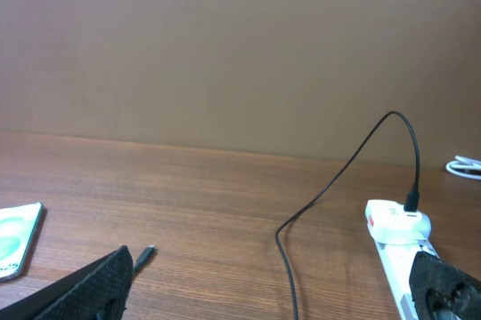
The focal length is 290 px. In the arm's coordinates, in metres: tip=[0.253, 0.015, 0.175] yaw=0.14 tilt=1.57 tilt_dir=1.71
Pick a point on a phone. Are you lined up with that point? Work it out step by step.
Phone: at (13, 221)
Going straight down, the gripper lands: below the image
Offset right in the image ≈ -0.336 m
Offset up in the image ≈ 0.234 m
Image right, in the arm's axes = (cos(yaw), sin(yaw)) = (cos(0.14), sin(0.14)) = (0.990, 0.140)
Image up, in the arm's axes = (-sin(yaw), cos(yaw)) = (-0.140, 0.990)
Move = offset right * image right + offset up * image up = -0.336 * (0.990, 0.140) + 0.234 * (-0.140, 0.990) = (-0.365, 0.185) m
New position = tip + move = (0.253, 0.015) + (-0.365, 0.185) = (-0.112, 0.200) m
Distance to move = sqrt((-0.365)^2 + 0.185^2) = 0.409 m
Lined up (within 0.02 m)? 0.409 >= 0.02, so no
